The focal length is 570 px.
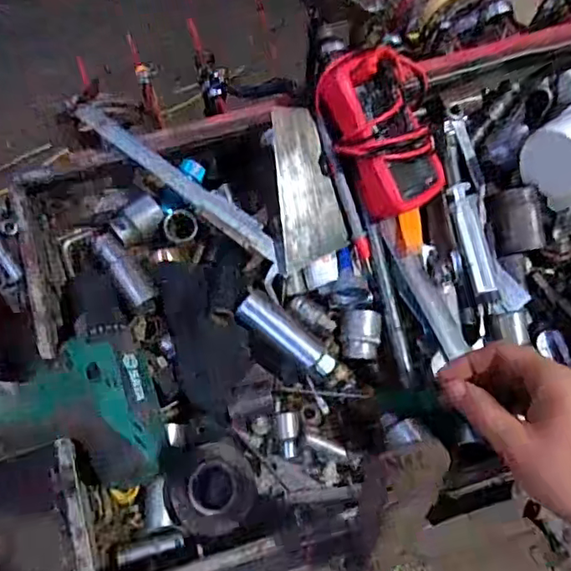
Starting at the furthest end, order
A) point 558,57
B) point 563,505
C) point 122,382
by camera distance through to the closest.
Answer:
point 558,57, point 122,382, point 563,505

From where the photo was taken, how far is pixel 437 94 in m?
0.548

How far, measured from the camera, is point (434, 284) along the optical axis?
1.629 feet

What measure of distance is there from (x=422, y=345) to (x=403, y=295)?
4.6 centimetres

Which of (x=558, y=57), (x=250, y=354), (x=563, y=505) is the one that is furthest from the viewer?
(x=558, y=57)

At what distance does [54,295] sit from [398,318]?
30.1 cm

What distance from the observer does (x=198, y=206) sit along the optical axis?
1.587 feet

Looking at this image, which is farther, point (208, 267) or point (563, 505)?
point (208, 267)

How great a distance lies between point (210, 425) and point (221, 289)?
114 mm

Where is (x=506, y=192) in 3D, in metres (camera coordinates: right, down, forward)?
(0.196, -0.083, 0.507)

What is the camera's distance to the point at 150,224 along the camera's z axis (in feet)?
1.669

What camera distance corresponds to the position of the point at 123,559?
433 millimetres

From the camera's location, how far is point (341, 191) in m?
0.495

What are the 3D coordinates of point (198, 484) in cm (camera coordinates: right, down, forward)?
(-6.5, 14.9, 42.8)

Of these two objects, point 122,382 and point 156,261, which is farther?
point 156,261

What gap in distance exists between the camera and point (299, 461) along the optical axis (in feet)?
1.529

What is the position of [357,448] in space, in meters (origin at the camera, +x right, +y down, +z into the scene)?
(0.060, 0.136, 0.477)

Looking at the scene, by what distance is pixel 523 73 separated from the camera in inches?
21.48

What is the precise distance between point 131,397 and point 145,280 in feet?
0.386

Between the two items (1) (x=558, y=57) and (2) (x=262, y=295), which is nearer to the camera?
(2) (x=262, y=295)

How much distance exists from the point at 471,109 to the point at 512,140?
51 millimetres

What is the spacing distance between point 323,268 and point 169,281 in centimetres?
13.6

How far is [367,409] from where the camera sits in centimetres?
48.1
